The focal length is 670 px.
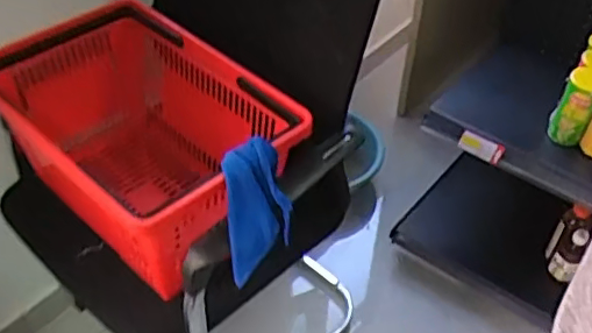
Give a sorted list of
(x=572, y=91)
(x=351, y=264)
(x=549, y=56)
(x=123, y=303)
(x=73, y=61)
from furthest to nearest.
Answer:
(x=351, y=264) → (x=549, y=56) → (x=572, y=91) → (x=73, y=61) → (x=123, y=303)

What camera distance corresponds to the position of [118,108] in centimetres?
118.8

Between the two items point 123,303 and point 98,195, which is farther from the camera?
point 123,303

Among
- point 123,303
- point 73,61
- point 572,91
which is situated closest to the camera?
point 123,303

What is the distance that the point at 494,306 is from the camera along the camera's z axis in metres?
1.476

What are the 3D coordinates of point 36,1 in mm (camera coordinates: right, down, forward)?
(-468, -297, 1229)

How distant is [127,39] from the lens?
3.745 feet

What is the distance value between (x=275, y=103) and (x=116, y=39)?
0.333 meters

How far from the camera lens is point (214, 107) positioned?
3.696 ft

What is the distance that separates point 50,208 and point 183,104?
0.287 meters

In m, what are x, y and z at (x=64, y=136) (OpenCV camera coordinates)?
(-0.405, -0.051, 1.177)

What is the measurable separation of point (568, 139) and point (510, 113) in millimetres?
146

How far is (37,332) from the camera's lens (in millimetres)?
1375

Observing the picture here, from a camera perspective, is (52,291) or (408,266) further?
(408,266)

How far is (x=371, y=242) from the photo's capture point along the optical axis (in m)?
1.801

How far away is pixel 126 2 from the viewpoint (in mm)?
1138

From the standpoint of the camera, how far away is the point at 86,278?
3.487 ft

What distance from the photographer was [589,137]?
4.370ft

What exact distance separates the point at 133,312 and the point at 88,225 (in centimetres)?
17.4

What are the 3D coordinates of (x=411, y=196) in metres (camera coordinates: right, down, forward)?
(0.324, 0.084, 1.883)

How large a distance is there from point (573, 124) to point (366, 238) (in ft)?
2.064

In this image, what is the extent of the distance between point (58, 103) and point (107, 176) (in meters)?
0.150

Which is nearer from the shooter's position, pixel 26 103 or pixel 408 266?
pixel 26 103
